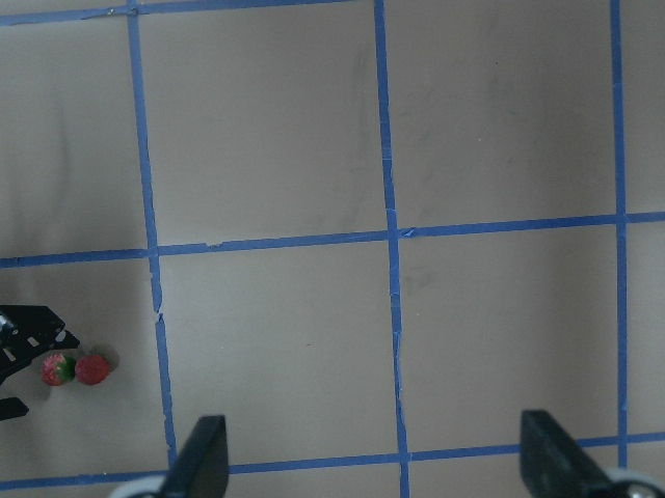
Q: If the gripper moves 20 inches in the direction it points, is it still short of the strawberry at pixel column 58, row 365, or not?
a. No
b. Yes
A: a.
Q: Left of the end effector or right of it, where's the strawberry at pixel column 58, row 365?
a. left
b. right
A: a.
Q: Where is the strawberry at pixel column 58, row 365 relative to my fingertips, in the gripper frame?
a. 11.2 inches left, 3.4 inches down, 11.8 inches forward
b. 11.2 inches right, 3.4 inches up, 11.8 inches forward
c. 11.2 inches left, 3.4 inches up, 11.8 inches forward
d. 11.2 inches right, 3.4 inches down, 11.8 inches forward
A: a.
